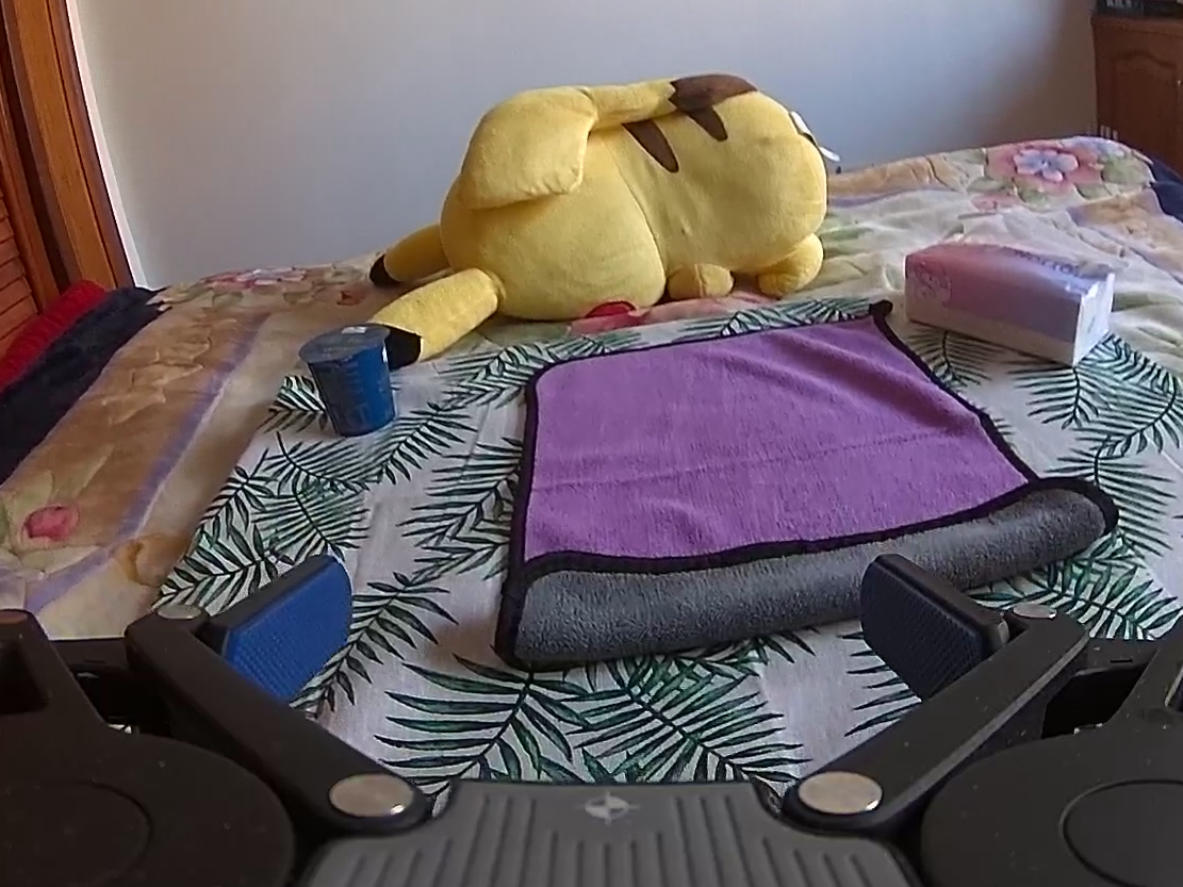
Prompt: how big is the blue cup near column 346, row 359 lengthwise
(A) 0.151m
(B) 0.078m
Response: B

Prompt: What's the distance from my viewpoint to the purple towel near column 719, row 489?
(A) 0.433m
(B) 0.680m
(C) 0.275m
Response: A

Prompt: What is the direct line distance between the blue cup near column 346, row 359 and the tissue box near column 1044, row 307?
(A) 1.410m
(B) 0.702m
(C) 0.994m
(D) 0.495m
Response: D

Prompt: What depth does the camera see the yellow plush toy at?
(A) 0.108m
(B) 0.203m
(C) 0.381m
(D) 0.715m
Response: D

